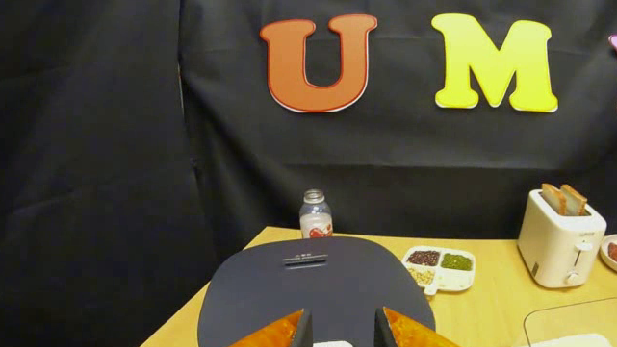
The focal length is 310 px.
> From where this photo was taken, how far away is pixel (249, 42)? Measure in cm.
80.7
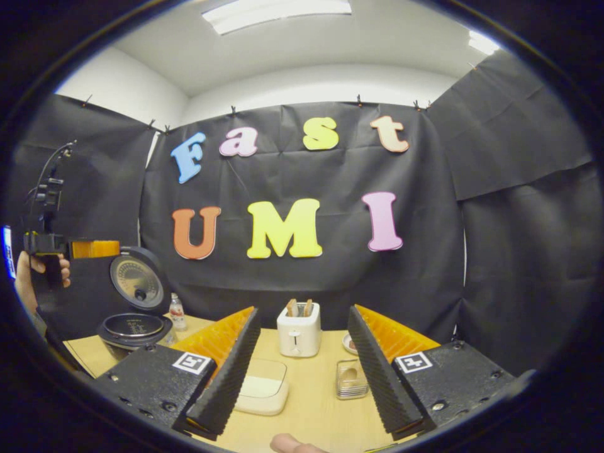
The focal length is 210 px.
> From where this photo was taken, how far away is pixel (255, 199)? Measure in cm.
99.5
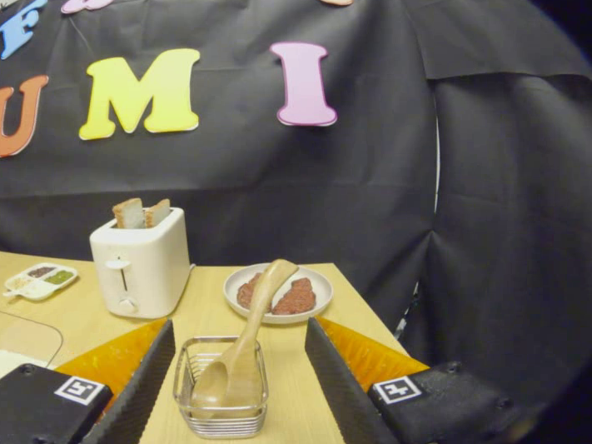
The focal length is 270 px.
> From where this photo was taken, how far away is pixel (102, 94)? Measure in cm.
53.1
